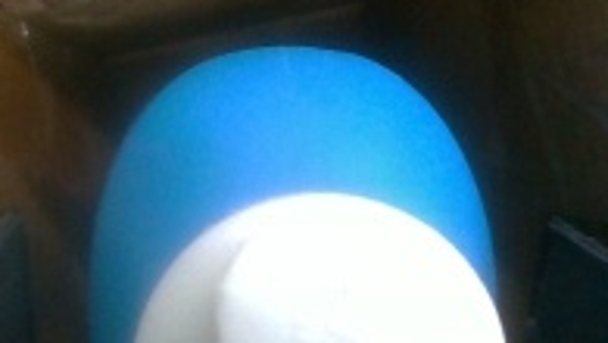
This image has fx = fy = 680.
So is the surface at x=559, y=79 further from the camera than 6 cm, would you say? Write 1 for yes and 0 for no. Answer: 1
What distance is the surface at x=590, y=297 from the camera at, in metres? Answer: about 0.081 m
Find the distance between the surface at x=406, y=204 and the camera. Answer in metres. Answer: about 0.076 m
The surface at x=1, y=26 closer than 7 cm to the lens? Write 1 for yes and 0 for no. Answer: 0
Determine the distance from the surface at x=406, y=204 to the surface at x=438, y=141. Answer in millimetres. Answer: about 10 mm
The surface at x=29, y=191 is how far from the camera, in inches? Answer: about 5.0 in
